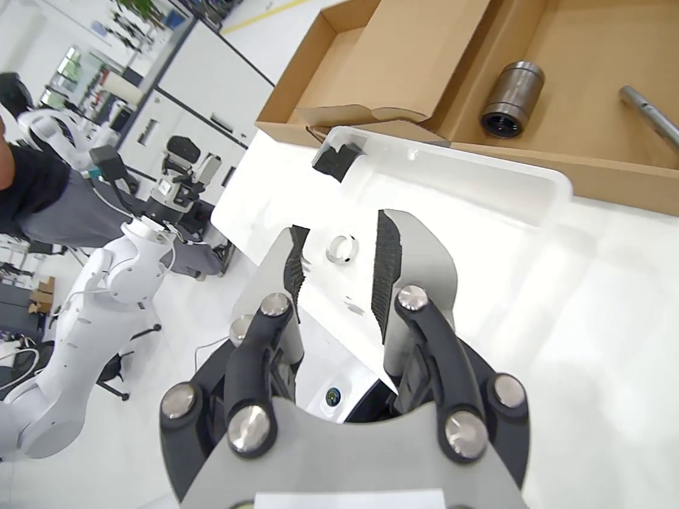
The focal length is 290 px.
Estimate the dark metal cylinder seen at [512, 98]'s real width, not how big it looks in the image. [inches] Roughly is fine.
2
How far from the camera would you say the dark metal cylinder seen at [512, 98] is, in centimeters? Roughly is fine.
31
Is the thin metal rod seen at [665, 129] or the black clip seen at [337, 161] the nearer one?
thin metal rod
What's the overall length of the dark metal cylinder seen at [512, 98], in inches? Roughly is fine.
4
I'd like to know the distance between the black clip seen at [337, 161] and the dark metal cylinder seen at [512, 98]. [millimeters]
233
